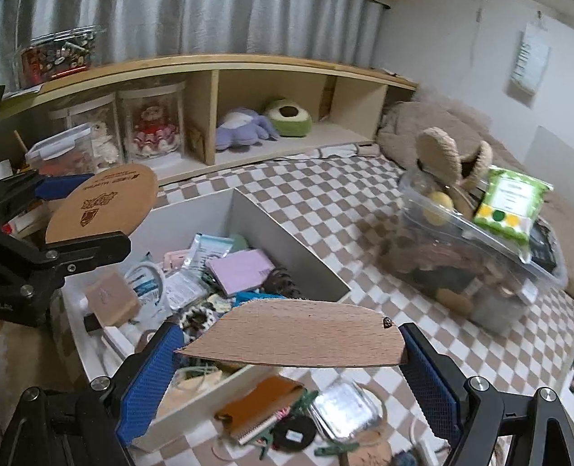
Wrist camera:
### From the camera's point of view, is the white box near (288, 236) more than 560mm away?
no

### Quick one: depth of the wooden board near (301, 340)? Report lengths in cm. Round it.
Approximately 10cm.

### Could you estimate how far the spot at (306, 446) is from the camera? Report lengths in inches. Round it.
It's 10in away.

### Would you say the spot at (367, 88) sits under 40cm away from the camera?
no

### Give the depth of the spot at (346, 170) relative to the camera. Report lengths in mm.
Maybe 845mm.

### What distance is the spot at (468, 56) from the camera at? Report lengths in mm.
849mm from the camera.

